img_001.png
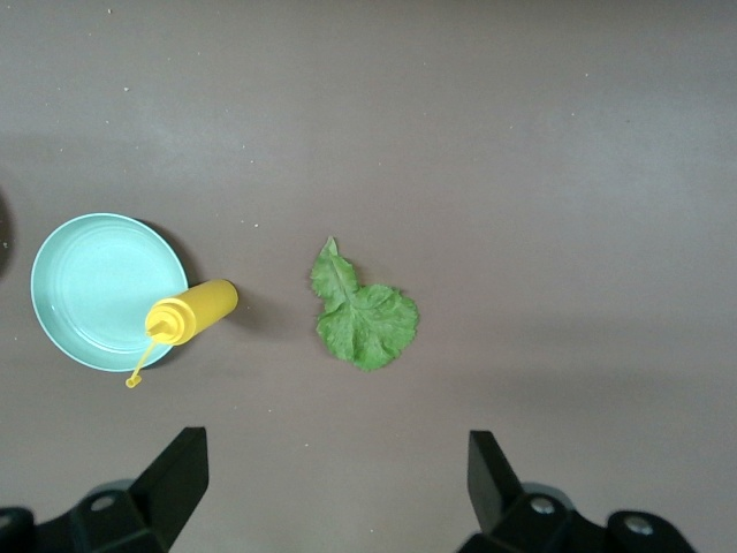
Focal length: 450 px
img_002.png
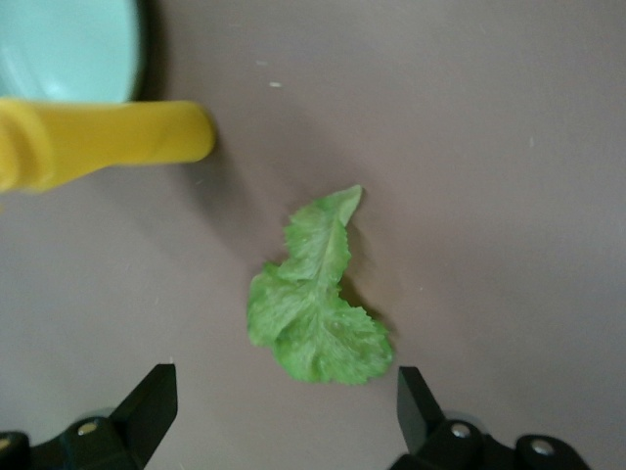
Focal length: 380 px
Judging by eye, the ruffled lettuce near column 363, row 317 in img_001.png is 0.551m from the camera.
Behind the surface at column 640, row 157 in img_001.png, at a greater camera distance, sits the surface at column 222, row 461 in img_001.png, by 0.079m.
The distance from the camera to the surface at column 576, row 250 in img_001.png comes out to 0.540m.
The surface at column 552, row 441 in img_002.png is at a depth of 0.096m.
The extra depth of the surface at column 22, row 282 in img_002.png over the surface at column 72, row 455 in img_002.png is 0.363m.
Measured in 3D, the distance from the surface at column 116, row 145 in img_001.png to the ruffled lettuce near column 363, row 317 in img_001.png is 0.369m.
